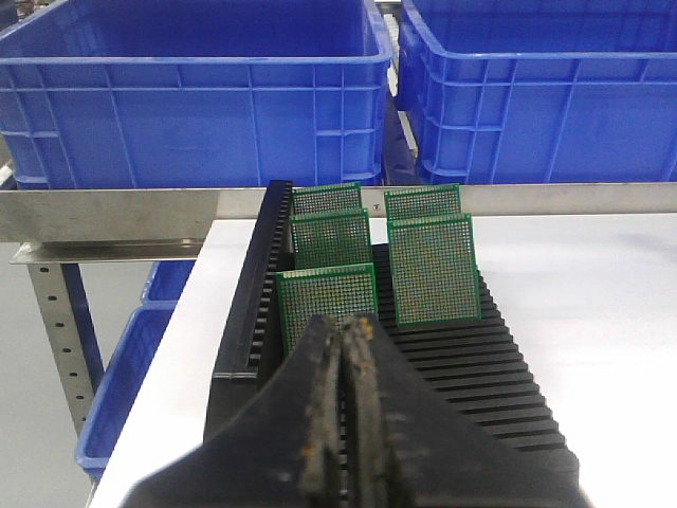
Work out how far pixel (77,64) is from the camera's viewpoint. Answer in a sentence.
The distance from the camera to pixel (77,64) comes out to 507 millimeters.
Work out how far pixel (369,297) is from the camera's viewpoint. Answer in a sentence.
The distance from the camera to pixel (369,297) comes out to 317 millimeters.
Work out how far pixel (473,377) is from the camera's viewpoint. Answer in a sentence.
The distance from the camera to pixel (473,377) comes out to 321 millimeters.
Work out how far pixel (603,316) is from the camera's viewpoint. Answer in a sentence.
The distance from the camera to pixel (603,316) comes out to 429 millimeters.
Work out how far pixel (243,22) is from the camera's viewpoint. Answer in a sentence.
The distance from the camera to pixel (243,22) comes out to 784 millimeters.
Work out how far pixel (616,214) is from the camera's viewpoint. Answer in a sentence.
The distance from the camera to pixel (616,214) comes out to 606 millimeters.
